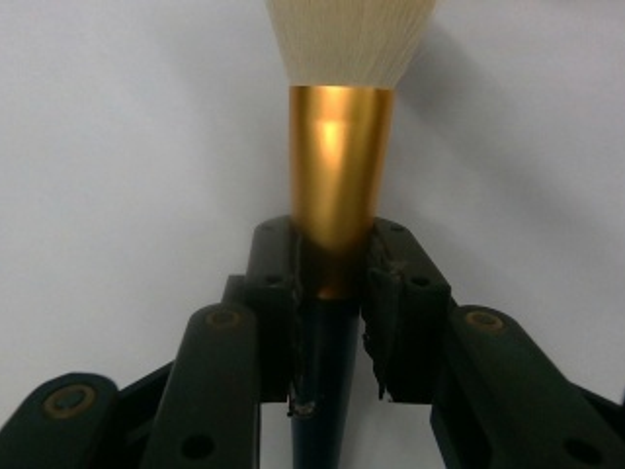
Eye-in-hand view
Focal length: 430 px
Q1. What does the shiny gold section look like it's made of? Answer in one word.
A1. metal

Q2. Which lies at a shorter distance from the camera: the point at column 84, row 200 or the makeup brush seen at column 340, row 167?
A2. Weighing the point at column 84, row 200 against the makeup brush seen at column 340, row 167 for camera distance, the nearer is the makeup brush seen at column 340, row 167.

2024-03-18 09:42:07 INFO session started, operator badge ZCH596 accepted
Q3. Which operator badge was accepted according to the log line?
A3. ZCH596

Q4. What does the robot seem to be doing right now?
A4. gripping a makeup brush

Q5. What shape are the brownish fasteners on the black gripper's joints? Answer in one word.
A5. round

